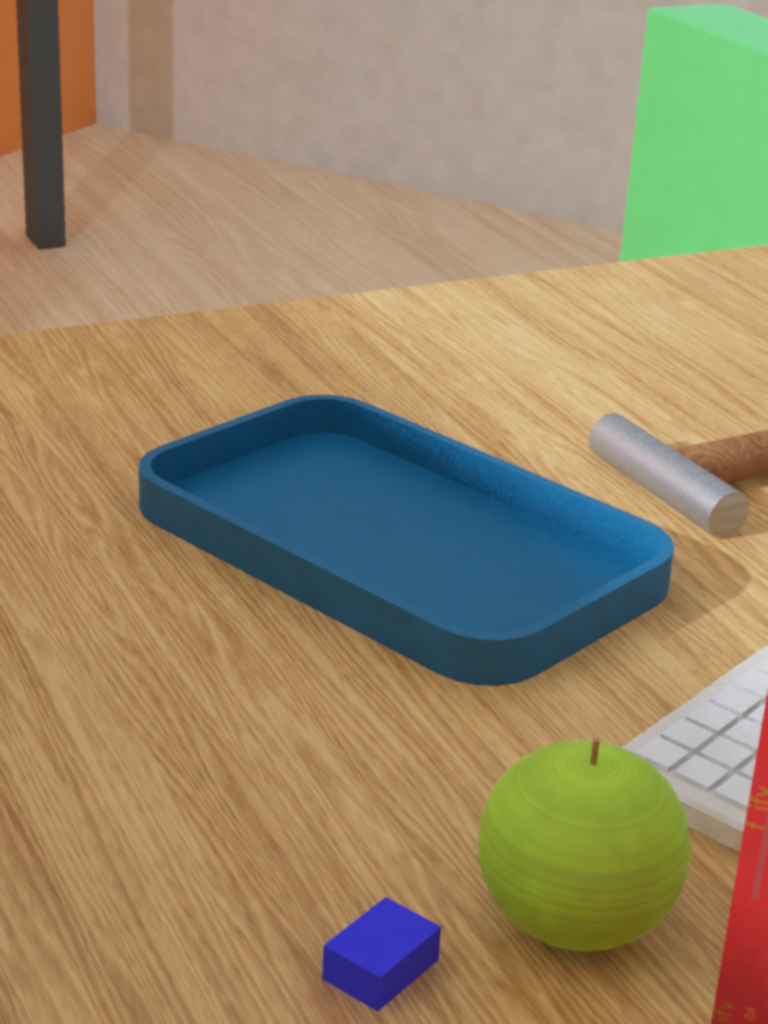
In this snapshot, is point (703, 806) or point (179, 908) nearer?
point (179, 908)

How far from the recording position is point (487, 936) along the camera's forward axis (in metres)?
0.667

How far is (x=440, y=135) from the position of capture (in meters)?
4.111

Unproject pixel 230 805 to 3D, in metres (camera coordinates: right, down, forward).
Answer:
(-0.061, 0.118, 0.731)

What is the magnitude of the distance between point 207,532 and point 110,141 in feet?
12.037

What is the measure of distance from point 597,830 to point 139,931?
0.171 metres

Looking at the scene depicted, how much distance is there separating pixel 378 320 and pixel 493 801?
61.4 cm

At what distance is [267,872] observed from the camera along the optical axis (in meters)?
0.694

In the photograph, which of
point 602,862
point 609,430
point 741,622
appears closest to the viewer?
point 602,862

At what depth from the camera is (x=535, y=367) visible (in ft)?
3.806

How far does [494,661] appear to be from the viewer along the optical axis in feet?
2.672

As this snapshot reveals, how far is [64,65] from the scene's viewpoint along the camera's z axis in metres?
4.388

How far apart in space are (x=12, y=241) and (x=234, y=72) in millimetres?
855

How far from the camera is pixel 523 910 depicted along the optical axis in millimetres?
638

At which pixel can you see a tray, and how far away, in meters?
(409, 535), 0.940 meters

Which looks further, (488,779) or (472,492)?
(472,492)

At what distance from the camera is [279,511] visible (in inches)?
37.67

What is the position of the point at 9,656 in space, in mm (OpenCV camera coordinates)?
(-169, 65, 823)
